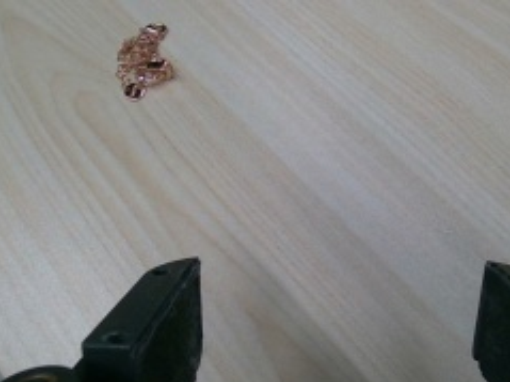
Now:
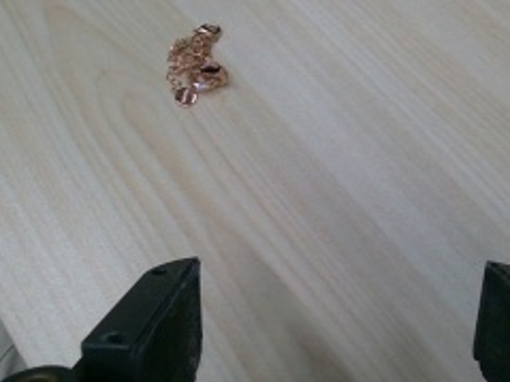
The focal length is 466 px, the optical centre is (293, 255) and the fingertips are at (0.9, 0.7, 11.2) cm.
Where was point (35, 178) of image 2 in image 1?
out of view
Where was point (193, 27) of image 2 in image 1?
[140, 27]
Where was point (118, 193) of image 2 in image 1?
[72, 184]
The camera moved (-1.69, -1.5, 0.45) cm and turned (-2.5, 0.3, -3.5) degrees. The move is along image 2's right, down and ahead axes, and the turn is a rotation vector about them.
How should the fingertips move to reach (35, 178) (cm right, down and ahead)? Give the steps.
Same point in image 1: out of view, so can't triangulate
Depth ≈ 15.0 cm
Right of the camera = (x − centre x) × depth / focal length = (35 − 293) × 15.0 / 466 = -8.3 cm
Down from the camera = (y − centre y) × depth / focal length = (178 − 255) × 15.0 / 466 = -2.5 cm
Offset = (right, down, depth) − fingertips = (-8.3, -2.5, 15.0) − (0.9, 0.7, 11.2) = (-9.2, -3.2, 3.8) cm
Is that point where the fingertips would close? no
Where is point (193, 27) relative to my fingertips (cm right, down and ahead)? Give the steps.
Same point in image 1: (140, 27)
Lens distortion: small
With the camera's turn undone = (140, 27) rotated by (2.5, -0.3, 3.5) degrees = (149, -8)
Parallax in x = 149 − 193 = -44 px
Pixels from centre = 149 − 293 = -144 px
Depth = (focal length × move right − pixels from centre × move ahead) / parallax = (466 × (-1.69) − (-144) × 0.45) / (-44) = (-787.54 − (-64.8)) / (-44) = -722.74 / (-44) = 16.4 cm
Right of the camera = (x − centre x) × depth / focal length = (193 − 293) × 16.4 / 466 = -3.5 cm
Down from the camera = (y − centre y) × depth / focal length = (27 − 255) × 16.4 / 466 = -8.0 cm
Offset = (right, down, depth) − fingertips = (-3.5, -8.0, 16.4) − (0.9, 0.7, 11.2) = (-4.4, -8.7, 5.2) cm
Is that point where the fingertips would close? no
